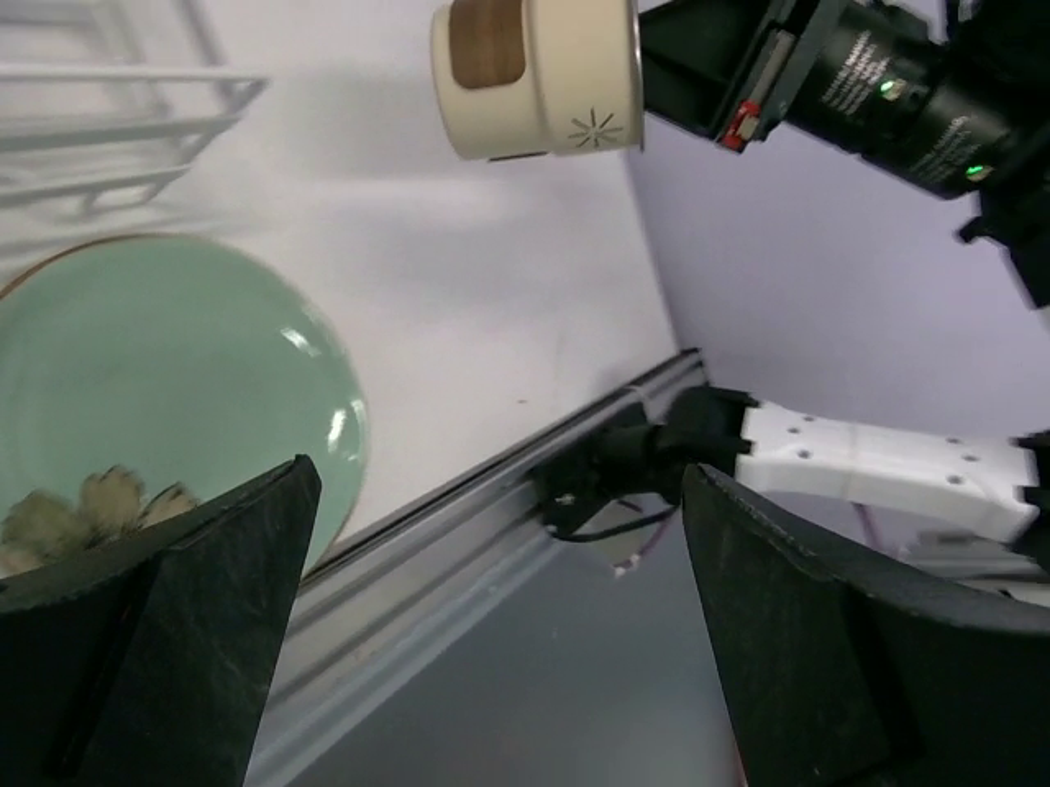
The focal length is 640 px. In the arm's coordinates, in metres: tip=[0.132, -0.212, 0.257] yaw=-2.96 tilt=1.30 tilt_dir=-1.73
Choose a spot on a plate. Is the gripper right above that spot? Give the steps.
Plate: at (161, 356)
Going straight down, the gripper lands at: (116, 516)
Error right in the picture ≈ 0.009 m
Error up in the picture ≈ 0.083 m
Picture right, in the arm's axes = (cos(yaw), sin(yaw)) = (cos(-2.96), sin(-2.96)) = (-0.984, -0.181)
Picture up, in the arm's axes = (-sin(yaw), cos(yaw)) = (0.181, -0.984)
Move = error right × picture right + error up × picture up = 0.009 × (-0.984, -0.181) + 0.083 × (0.181, -0.984) = (0.006, -0.083) m
New position = tip + move = (0.132, -0.212) + (0.006, -0.083) = (0.138, -0.295) m
Distance to move = √(0.006² + (-0.083)²) = 0.083 m
Lined up (within 0.02 m)? 0.083 ≥ 0.02, so no
